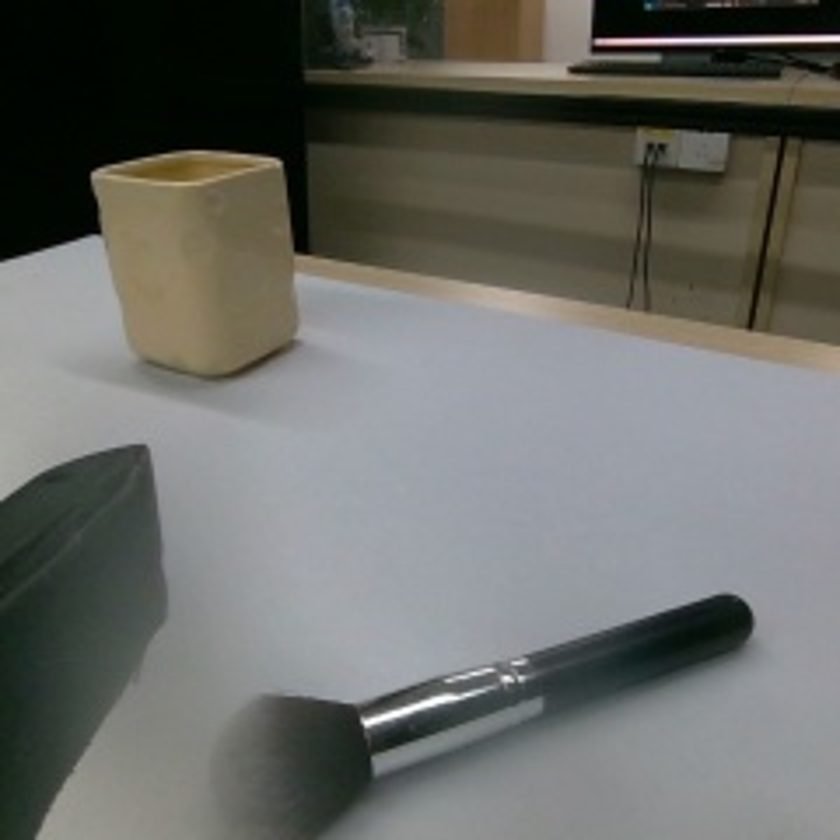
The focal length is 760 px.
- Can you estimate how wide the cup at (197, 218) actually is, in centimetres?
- 9.8 cm
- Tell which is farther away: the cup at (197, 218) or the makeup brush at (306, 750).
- the cup
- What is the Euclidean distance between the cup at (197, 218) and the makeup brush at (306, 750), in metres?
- 0.279 m
